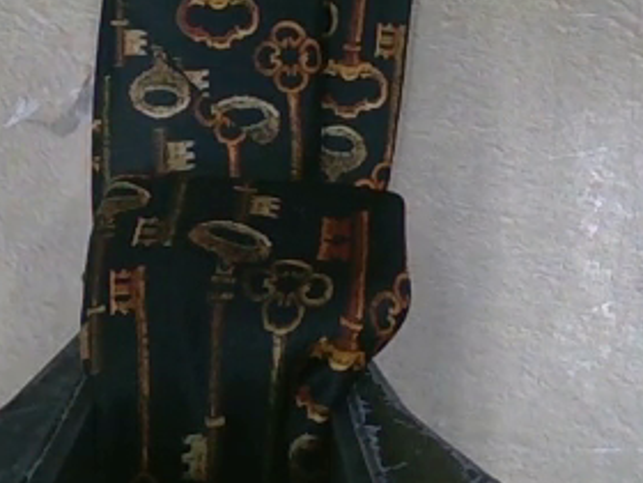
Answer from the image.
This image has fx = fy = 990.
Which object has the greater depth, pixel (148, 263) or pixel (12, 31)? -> I think pixel (12, 31).
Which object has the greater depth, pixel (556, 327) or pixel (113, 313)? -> I think pixel (556, 327).
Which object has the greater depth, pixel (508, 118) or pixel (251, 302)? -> I think pixel (508, 118).
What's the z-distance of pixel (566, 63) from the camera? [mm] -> It's 165 millimeters away.
